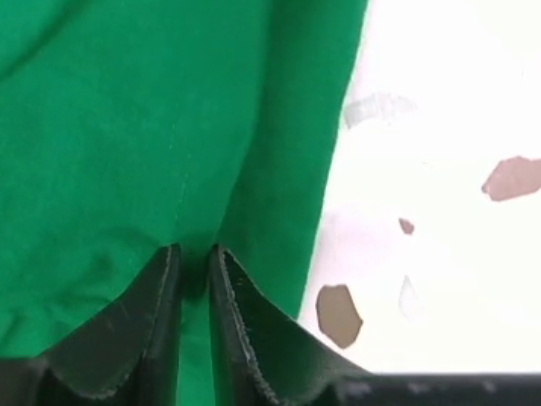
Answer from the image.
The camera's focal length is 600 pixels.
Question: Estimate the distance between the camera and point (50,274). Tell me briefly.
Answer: Depth: 16.3 cm.

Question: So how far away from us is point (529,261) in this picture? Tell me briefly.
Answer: Looks like 17.5 cm.

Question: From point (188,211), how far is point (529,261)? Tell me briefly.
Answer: Best guess: 9.6 cm.

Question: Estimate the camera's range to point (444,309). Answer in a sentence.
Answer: Point (444,309) sits about 17.8 cm away.

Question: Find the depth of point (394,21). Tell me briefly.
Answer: Roughly 15.3 cm.

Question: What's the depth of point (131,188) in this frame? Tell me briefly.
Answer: 16.0 cm, roughly.

